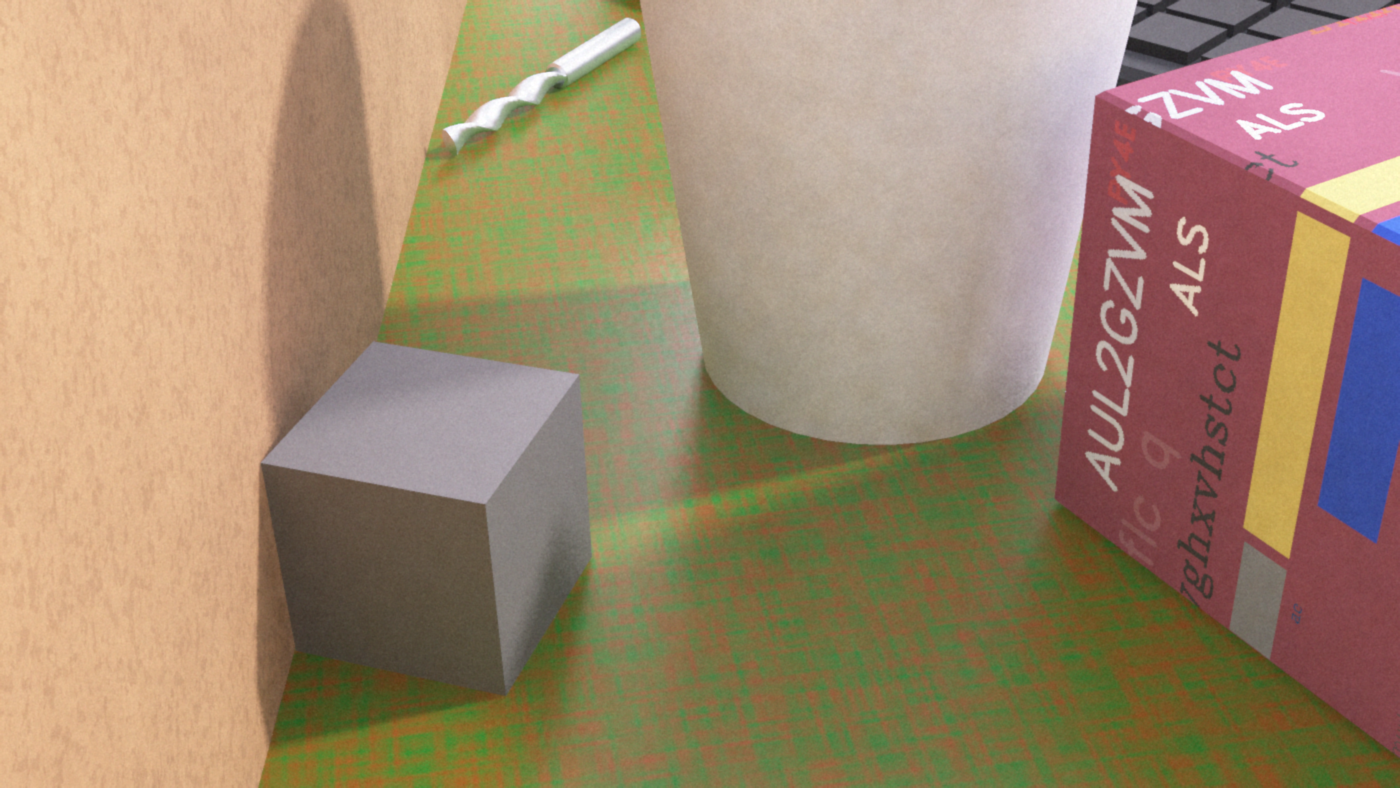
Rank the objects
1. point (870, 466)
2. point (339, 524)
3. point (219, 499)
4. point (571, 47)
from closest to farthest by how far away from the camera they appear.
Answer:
point (219, 499) → point (339, 524) → point (870, 466) → point (571, 47)

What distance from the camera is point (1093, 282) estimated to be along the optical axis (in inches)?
9.63

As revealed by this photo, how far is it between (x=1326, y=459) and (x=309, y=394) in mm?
137

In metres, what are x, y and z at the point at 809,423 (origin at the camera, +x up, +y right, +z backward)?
(-0.005, 0.017, -0.283)

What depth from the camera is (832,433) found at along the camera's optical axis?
282 millimetres

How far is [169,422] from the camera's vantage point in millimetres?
190

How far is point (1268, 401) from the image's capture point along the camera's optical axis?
222 millimetres

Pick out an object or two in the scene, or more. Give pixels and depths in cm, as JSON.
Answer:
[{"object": "cube", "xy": [432, 514], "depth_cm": 22.2}]

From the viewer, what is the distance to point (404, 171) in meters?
0.347

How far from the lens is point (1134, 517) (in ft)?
0.828

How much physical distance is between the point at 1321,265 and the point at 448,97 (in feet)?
0.772

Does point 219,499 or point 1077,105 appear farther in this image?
point 1077,105

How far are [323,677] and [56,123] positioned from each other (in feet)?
0.333

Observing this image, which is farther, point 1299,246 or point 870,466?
point 870,466

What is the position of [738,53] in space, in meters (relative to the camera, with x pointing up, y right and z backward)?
(0.046, 0.005, -0.246)

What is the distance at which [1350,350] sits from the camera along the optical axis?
20.8 centimetres

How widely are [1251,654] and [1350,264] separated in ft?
0.196

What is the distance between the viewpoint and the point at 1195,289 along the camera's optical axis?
0.747 feet
